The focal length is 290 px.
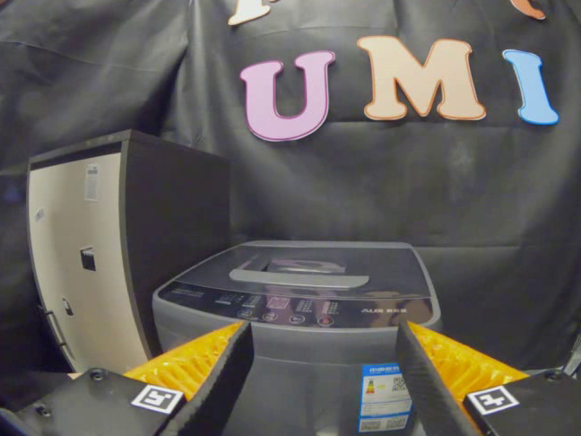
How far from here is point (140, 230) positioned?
0.338 meters

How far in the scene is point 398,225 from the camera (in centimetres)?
66.4

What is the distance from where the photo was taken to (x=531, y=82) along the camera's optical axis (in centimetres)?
51.4

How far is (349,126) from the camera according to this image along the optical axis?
26.75 inches

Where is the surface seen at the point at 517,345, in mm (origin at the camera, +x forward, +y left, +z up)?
(569, -618, -428)

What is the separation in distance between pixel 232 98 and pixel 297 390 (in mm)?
831

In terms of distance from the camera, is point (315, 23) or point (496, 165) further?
point (315, 23)

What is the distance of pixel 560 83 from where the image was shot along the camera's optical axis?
47.7 cm

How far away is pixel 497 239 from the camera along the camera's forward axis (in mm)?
586

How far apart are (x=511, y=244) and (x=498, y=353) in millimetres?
368

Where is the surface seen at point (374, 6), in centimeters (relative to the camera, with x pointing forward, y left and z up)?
(63.1, -21.7, 72.2)

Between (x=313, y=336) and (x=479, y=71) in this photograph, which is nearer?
(x=313, y=336)

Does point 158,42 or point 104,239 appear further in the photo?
point 158,42

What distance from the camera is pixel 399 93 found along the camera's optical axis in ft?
2.075

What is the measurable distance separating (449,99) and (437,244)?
0.418 metres

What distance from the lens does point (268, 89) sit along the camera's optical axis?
747 mm

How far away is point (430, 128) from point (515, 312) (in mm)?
602
